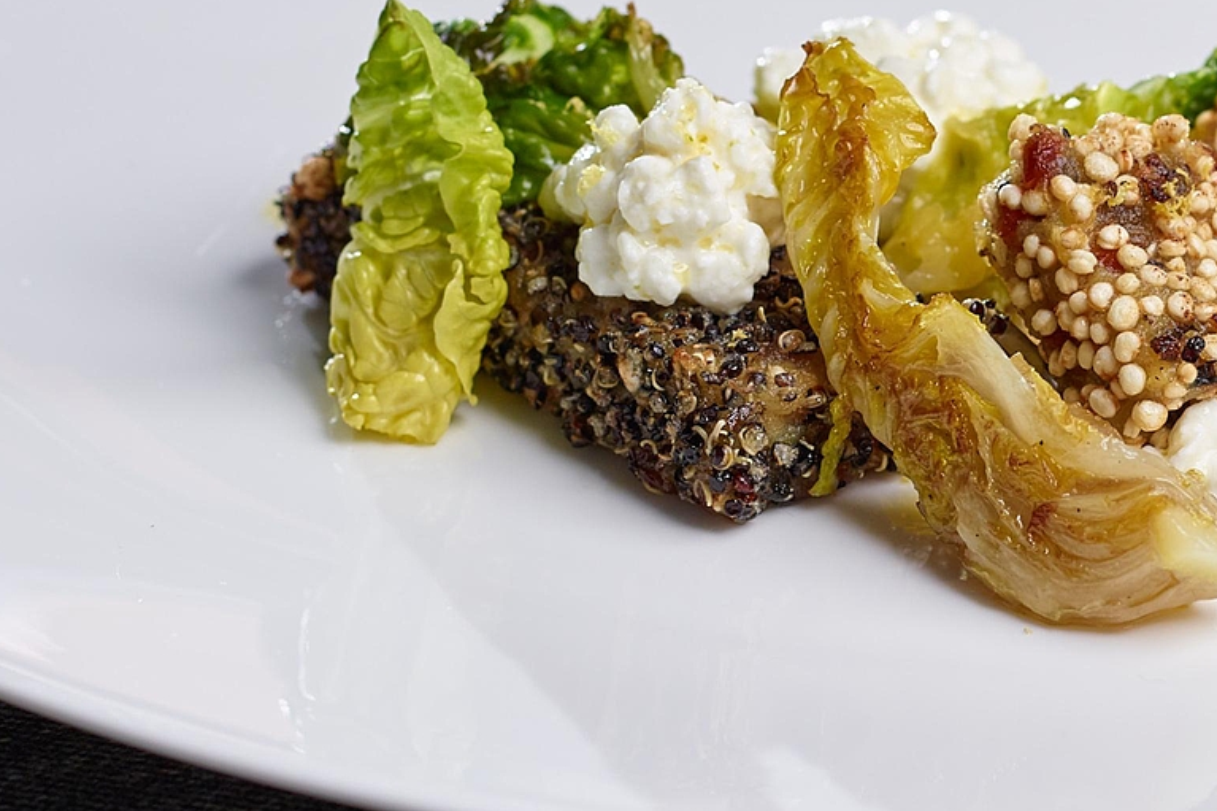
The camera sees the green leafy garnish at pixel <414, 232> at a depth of 36cm.
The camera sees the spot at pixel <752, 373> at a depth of 35cm.
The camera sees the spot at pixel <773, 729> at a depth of 32cm.
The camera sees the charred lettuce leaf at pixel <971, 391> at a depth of 34cm.
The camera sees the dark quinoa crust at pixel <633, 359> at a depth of 35cm.
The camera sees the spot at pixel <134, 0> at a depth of 44cm.
